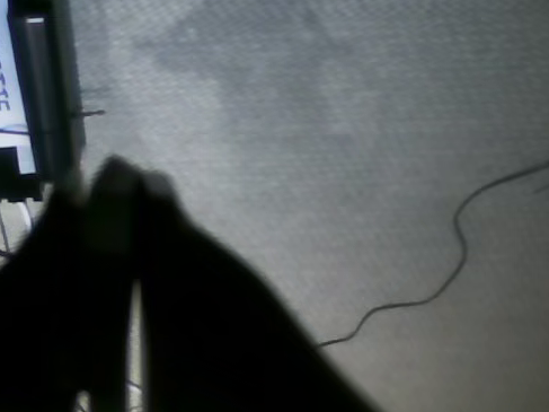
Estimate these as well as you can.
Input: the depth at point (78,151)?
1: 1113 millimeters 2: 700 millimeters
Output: 2
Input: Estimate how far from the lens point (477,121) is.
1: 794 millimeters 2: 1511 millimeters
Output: 1
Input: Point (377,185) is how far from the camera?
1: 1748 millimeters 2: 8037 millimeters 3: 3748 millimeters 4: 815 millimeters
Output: 4
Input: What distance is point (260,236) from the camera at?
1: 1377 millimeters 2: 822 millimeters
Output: 2
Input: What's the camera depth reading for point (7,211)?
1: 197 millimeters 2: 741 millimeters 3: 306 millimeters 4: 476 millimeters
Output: 2
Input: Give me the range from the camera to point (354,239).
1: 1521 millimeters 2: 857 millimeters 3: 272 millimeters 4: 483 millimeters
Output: 2
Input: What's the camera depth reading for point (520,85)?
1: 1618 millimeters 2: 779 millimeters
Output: 2
